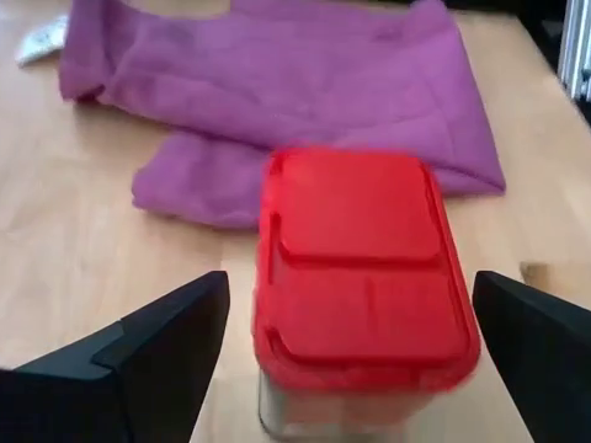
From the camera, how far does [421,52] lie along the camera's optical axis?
272 millimetres

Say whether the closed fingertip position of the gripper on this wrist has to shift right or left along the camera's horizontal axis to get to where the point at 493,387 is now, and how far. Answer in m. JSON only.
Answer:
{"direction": "right", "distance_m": 0.065}

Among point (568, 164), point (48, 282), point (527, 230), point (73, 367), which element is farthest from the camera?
point (568, 164)

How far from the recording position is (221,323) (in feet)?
0.33

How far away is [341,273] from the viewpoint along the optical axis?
0.09 metres

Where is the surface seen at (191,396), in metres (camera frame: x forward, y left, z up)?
(0.084, 0.022, -0.037)

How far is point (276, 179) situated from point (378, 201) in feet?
0.09

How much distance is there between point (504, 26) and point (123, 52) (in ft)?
1.01

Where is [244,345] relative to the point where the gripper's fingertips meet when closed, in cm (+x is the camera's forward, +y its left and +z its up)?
(4.9, 3.5, -2.9)

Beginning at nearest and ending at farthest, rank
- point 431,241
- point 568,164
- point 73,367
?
1. point 73,367
2. point 431,241
3. point 568,164

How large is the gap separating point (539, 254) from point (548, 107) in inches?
5.31

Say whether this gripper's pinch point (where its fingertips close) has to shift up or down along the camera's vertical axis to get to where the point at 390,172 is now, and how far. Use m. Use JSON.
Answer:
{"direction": "up", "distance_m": 0.033}

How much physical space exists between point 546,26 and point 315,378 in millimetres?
382

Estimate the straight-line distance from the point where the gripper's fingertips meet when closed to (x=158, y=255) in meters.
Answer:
0.10

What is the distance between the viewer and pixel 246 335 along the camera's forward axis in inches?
6.29

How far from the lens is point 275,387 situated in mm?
83

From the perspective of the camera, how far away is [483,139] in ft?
0.73

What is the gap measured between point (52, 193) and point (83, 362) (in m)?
0.16

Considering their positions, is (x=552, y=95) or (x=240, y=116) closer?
(x=240, y=116)

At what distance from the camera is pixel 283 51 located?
0.860 ft

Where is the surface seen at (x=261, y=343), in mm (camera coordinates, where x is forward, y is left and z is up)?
(81, 7, -25)

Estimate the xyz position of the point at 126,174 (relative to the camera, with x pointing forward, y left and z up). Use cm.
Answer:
(20.6, 8.6, 2.4)

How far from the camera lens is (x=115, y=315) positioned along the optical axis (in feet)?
0.53

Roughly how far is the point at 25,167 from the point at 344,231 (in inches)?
7.30

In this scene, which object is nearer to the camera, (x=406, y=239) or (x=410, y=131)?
(x=406, y=239)

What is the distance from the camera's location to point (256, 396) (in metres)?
0.15

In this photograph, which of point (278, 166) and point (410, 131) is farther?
point (410, 131)
